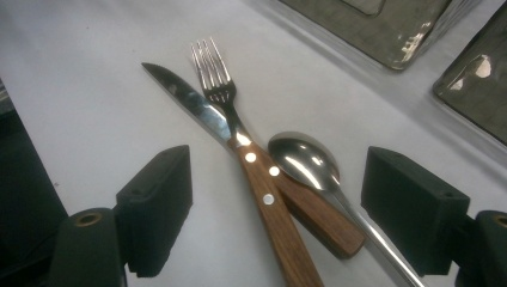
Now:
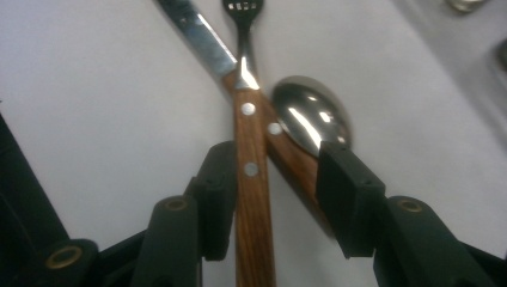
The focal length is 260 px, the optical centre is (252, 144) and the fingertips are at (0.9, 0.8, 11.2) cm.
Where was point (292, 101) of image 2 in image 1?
[286, 151]
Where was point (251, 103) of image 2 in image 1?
[252, 152]
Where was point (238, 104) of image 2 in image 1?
[242, 156]
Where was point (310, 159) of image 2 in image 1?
[310, 192]
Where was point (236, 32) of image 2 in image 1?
[223, 113]
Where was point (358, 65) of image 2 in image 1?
[331, 117]
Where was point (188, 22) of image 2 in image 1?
[198, 107]
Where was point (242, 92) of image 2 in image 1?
[242, 147]
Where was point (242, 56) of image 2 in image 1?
[234, 125]
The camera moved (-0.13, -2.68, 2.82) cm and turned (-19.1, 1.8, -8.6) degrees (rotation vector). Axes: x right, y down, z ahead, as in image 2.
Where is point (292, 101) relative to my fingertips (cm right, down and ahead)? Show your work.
Match in image 1: (286, 151)
Lens distortion: small
Corrected for the turn = (286, 151) rotated by (19.1, -1.8, 8.6) degrees = (284, 67)
Parallax in y = 67 - 101 = -34 px
Pixels from centre = 67 - 144 = -77 px
Depth = (focal length * move down - pixels from centre * move ahead) / parallax = (260 * (-2.68) - (-77) * 2.82) / (-34) = (-696.8 - (-217.14)) / (-34) = -479.66 / (-34) = 14.1 cm
Right of the camera = (x - centre x) * depth / focal length = (292 - 252) * 14.1 / 260 = 2.2 cm
Down from the camera = (y - centre y) * depth / focal length = (101 - 144) * 14.1 / 260 = -2.3 cm
From the fingertips = (right, down, depth) - fingertips = (2.2, -2.3, 14.1) - (0.9, 0.8, 11.2) = (1.3, -3.1, 2.9) cm
Would the fingertips close on that exact spot? no
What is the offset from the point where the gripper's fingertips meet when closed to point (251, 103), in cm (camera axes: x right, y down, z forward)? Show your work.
Match in image 1: (252, 152)
Lens distortion: small
Corrected for the turn = (252, 152) rotated by (19.1, -1.8, 8.6) degrees = (249, 62)
Parallax in y = 62 - 103 = -41 px
Pixels from centre = 62 - 144 = -82 px
Depth = (focal length * move down - pixels from centre * move ahead) / parallax = (260 * (-2.68) - (-82) * 2.82) / (-41) = (-696.8 - (-231.24)) / (-41) = -465.56 / (-41) = 11.4 cm
Right of the camera = (x - centre x) * depth / focal length = (251 - 252) * 11.4 / 260 = 0.0 cm
Down from the camera = (y - centre y) * depth / focal length = (103 - 144) * 11.4 / 260 = -1.8 cm
From the fingertips = (right, down, depth) - fingertips = (0.0, -1.8, 11.4) - (0.9, 0.8, 11.2) = (-0.9, -2.6, 0.2) cm
Would the fingertips close on that exact spot? no
